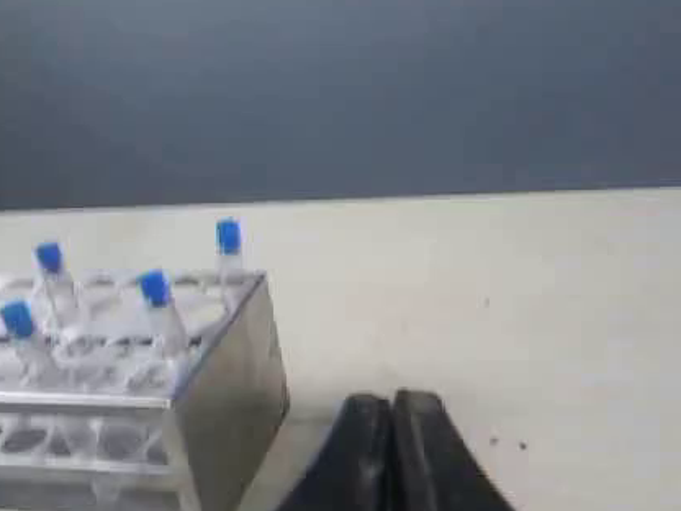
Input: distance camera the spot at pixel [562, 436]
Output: 16.4 in
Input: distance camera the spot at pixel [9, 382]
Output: 15.4 in
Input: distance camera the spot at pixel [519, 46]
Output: 33.2 in
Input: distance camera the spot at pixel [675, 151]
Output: 32.8 in
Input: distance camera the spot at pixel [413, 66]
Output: 35.6 in
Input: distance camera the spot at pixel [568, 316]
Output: 20.0 in
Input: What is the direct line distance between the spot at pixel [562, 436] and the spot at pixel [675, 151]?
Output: 20.5 in
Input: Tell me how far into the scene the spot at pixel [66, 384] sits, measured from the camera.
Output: 15.1 in
